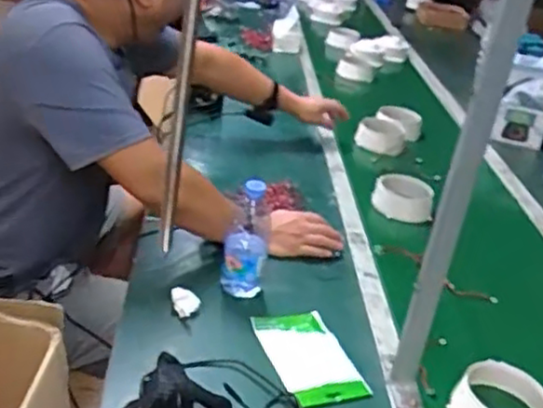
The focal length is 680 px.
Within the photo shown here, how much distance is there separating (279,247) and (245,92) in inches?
18.37

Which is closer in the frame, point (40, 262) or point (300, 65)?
point (40, 262)

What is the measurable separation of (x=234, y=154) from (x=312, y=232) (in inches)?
19.08

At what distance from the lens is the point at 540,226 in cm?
144.6

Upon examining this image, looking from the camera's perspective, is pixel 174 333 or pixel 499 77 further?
pixel 174 333

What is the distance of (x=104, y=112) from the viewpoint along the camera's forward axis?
1.031 metres

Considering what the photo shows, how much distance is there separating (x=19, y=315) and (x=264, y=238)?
0.482m

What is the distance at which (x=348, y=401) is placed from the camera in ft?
3.136

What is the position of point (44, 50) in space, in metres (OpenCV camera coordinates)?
(-0.350, -0.235, 1.018)

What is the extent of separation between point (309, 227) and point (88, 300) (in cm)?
43.4

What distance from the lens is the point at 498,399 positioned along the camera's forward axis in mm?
996

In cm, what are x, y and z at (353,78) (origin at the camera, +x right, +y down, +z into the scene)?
(25.7, -39.6, 215.8)

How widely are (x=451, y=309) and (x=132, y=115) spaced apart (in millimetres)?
616

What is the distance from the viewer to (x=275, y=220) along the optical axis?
1.220 metres

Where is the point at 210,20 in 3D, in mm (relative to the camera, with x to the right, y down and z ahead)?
(-225, -671, 2457)

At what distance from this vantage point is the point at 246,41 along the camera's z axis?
2.175m

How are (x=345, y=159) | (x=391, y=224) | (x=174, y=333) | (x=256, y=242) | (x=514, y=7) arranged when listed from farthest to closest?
(x=345, y=159) → (x=391, y=224) → (x=256, y=242) → (x=174, y=333) → (x=514, y=7)

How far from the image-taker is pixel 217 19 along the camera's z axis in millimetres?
2486

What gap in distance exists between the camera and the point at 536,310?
49.34 inches

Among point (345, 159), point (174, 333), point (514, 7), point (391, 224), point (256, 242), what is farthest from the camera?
point (345, 159)

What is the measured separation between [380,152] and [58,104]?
2.904ft

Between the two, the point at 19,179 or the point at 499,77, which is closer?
the point at 499,77

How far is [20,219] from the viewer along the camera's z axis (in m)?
1.171
